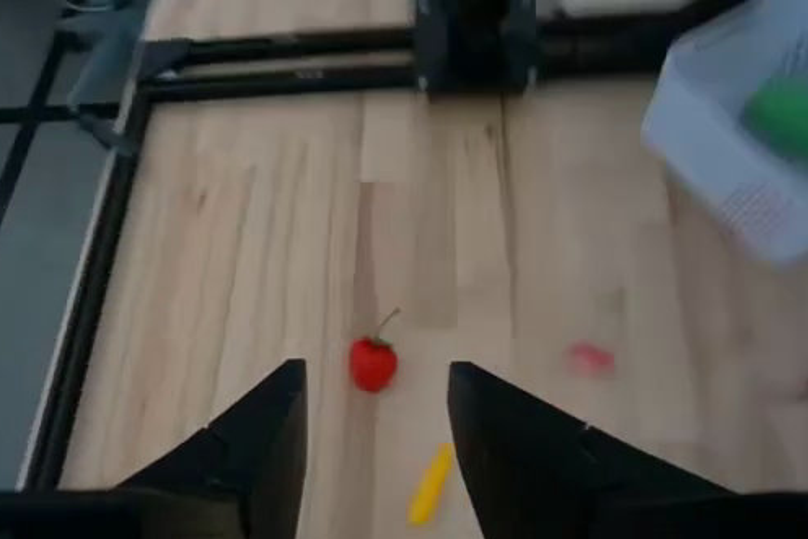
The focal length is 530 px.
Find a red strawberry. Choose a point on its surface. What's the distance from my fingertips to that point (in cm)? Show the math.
Where the fingertips would meet: pixel (380, 390), depth ≈ 11.0 cm
Red strawberry: pixel (373, 365), depth ≈ 42.7 cm
Ahead = object depth − fingertip depth = 42.7 − 11.0 = 31.7 cm
Right of the fingertips ≈ 2.4 cm
Down from the fingertips ≈ 3.5 cm
Total distance = √(ahead² + right² + down²) = √(31.7² + 2.4² + 3.5²) = 32.0 cm
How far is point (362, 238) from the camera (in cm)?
50.9
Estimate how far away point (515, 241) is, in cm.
48.3
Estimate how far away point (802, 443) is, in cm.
38.7
